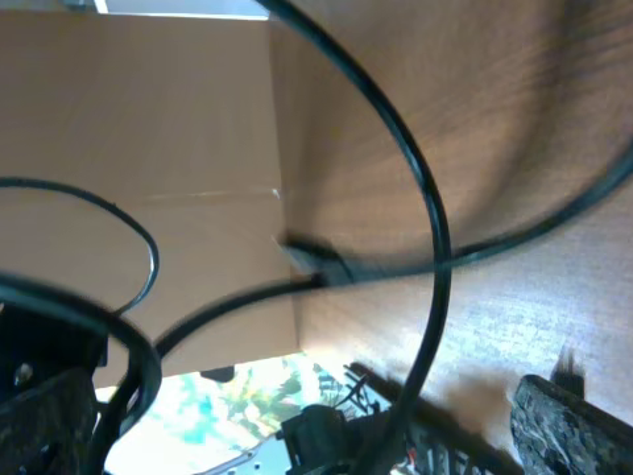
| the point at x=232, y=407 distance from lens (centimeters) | 264.2 |
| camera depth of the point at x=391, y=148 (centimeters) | 54.2 |
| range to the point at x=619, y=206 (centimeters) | 27.7 |
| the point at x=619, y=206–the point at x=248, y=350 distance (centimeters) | 87.6 |
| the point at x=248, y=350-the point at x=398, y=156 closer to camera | point at x=398, y=156 |
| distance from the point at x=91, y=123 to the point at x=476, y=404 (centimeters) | 90.8 |
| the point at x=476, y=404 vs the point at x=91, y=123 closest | point at x=476, y=404 |
